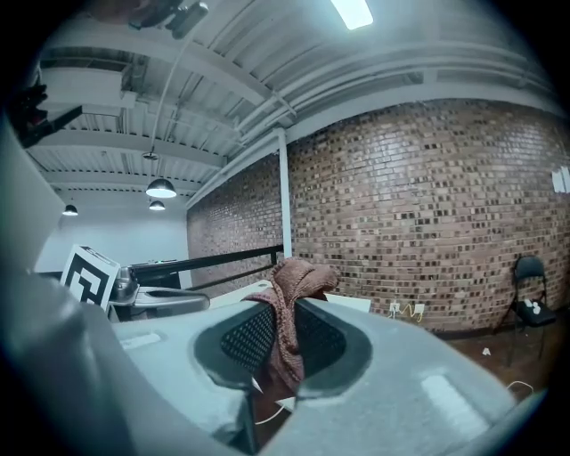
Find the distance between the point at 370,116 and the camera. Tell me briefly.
Approximately 1.02 metres.
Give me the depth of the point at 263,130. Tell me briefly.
Maybe 1.77 metres.
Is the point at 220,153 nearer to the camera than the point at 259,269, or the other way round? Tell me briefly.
The nearer one is the point at 259,269.
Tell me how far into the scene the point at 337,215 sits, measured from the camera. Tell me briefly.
Depth: 1.32 metres.
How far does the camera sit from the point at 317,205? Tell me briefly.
1.46 metres, roughly.
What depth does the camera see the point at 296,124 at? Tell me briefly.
Roughly 1.58 metres from the viewpoint.
